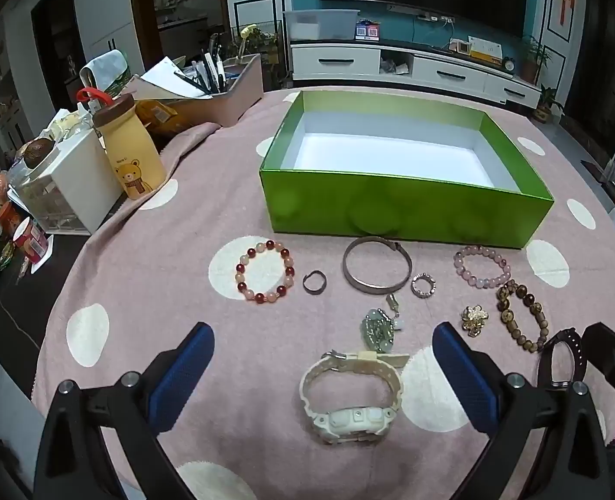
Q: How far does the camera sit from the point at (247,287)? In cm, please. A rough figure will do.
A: ~22 cm
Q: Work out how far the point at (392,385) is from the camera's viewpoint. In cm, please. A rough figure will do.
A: ~16 cm
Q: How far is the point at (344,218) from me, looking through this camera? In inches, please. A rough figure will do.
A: ~9 in
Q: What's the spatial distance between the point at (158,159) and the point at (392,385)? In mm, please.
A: ~386 mm
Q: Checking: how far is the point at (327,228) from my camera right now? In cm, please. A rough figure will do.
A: ~24 cm
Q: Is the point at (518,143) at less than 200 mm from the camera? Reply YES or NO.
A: NO
